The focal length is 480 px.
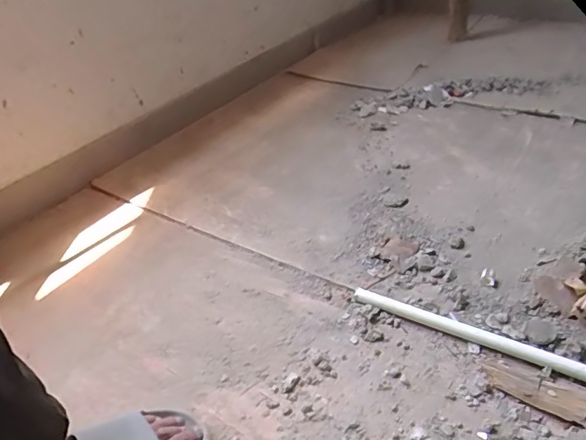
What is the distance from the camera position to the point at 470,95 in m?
1.189

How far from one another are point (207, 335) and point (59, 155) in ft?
1.817

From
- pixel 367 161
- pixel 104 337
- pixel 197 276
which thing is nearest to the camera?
pixel 104 337

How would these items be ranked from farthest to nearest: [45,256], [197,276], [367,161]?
[367,161]
[45,256]
[197,276]

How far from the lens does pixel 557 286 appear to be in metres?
0.679

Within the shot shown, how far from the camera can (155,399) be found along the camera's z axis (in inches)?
26.17

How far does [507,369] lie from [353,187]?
490 mm

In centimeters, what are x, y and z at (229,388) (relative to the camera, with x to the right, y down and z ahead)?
(-8.6, 23.0, 66.3)

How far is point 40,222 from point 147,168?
24.2cm

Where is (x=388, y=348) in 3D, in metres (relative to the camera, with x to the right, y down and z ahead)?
(0.135, 0.181, 0.673)

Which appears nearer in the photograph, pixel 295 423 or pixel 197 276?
pixel 295 423

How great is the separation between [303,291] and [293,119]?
66.4 cm

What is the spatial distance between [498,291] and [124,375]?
56.5 centimetres

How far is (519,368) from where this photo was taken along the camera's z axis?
0.610 metres

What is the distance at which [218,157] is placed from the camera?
45.78 inches

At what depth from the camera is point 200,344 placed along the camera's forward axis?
733 millimetres

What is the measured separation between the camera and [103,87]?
1.085 metres

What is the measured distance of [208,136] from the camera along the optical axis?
48.91 inches

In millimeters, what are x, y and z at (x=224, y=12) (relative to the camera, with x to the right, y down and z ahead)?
(-178, -544, 1276)

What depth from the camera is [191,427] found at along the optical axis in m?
0.599

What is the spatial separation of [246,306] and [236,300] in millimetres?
23

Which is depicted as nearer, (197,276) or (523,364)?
(523,364)

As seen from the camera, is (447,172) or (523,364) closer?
(523,364)
